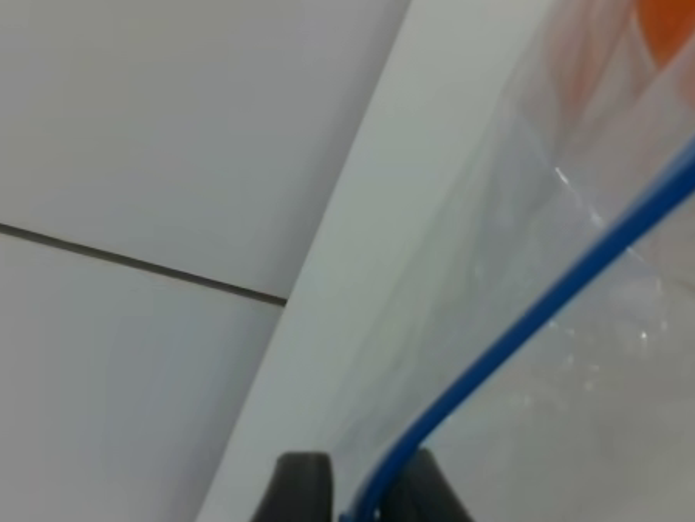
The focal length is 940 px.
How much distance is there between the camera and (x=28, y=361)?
0.412 meters

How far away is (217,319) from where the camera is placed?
0.417 metres

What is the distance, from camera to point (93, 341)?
0.413 m

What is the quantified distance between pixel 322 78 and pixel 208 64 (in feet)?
0.157

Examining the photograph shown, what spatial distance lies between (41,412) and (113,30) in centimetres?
16.9

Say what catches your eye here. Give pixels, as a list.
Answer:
- blue zipper strip [576,274]

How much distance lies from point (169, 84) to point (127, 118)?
22 mm

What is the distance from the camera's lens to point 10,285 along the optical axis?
0.406 metres

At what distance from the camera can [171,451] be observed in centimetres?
42.4

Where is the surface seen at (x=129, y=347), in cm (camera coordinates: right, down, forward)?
(-9.7, 3.8, 41.5)

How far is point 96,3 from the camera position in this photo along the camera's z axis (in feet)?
1.261

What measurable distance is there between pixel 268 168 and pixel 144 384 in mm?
112

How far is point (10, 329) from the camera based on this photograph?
409 mm

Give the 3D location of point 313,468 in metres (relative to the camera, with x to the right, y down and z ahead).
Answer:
(-0.004, 0.026, 0.116)

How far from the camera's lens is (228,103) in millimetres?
396
